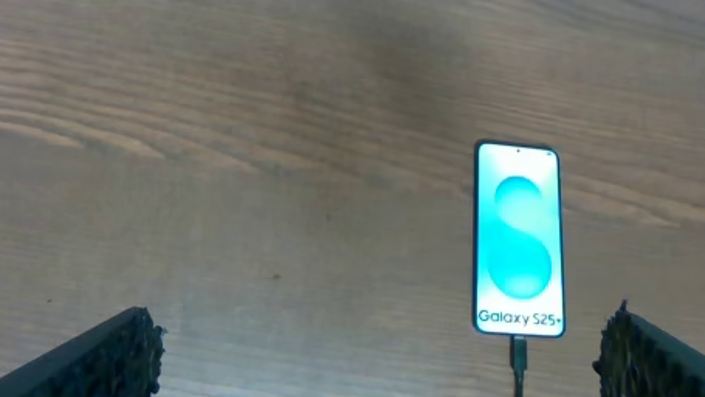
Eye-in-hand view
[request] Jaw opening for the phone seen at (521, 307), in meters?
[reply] I'd say 0.076 meters.
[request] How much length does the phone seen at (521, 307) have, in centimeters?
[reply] 15.6 centimeters, roughly.
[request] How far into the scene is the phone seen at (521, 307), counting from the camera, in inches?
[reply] About 15.7 inches from the camera.
